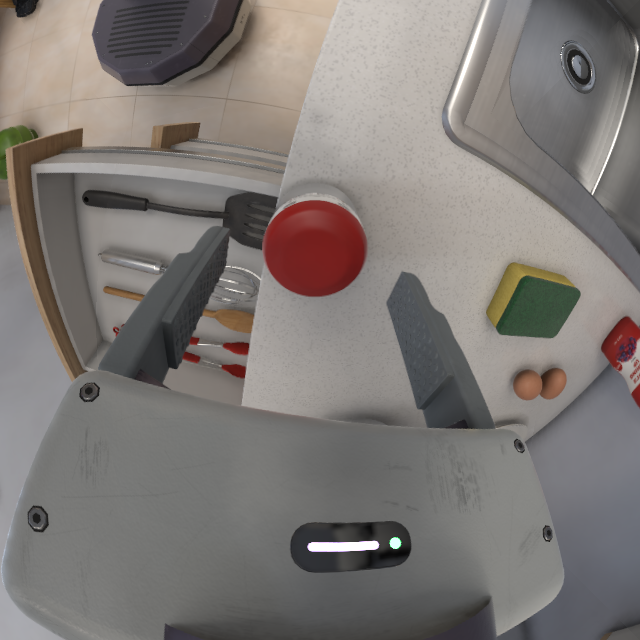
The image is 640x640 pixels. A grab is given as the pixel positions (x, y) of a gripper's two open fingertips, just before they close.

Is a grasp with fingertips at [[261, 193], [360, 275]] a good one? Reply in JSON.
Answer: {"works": true}

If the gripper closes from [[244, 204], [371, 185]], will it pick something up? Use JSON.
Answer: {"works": false, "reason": "slips"}

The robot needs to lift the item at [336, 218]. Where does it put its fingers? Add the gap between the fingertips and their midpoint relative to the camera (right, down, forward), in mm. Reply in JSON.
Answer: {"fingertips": [[250, 235], [379, 237]], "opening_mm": 83, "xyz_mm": [-3, -54, 177]}

